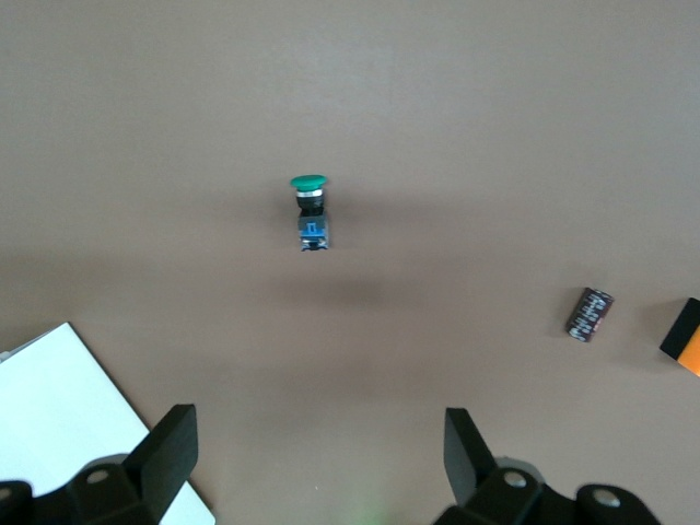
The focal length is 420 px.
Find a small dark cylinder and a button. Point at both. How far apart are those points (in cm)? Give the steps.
Small dark cylinder: pixel (591, 315), depth ≈ 50.1 cm
Button: pixel (311, 184), depth ≈ 44.0 cm
Difference in the image plane ≈ 35.8 cm
Depth difference = 50.1 - 44.0 = 6.1 cm
Total distance = √(difference in the image plane² + depth difference²) = √(35.8² + 6.1²) = 36.3 cm
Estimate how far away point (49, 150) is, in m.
0.463
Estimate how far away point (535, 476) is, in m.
0.106
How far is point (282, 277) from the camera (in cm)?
50.9
